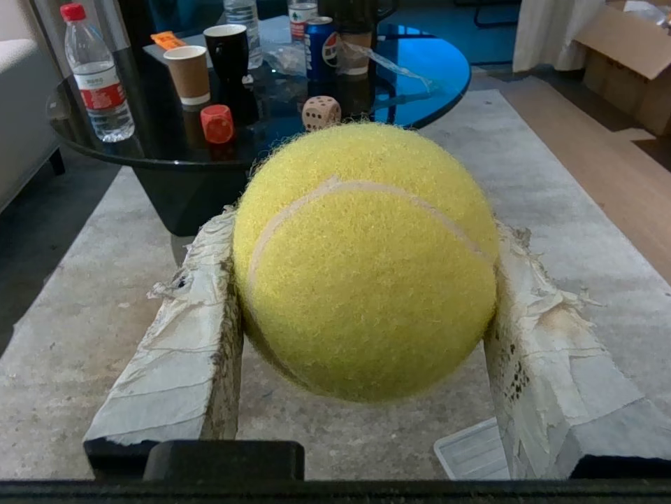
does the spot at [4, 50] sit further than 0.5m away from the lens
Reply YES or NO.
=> YES
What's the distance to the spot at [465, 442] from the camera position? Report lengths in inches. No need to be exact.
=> 31
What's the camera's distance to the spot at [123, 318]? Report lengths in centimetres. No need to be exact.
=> 103
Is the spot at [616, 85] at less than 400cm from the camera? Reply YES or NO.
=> YES
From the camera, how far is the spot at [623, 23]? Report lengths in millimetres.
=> 1704
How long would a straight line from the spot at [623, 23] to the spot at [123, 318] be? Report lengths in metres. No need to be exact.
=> 1.97
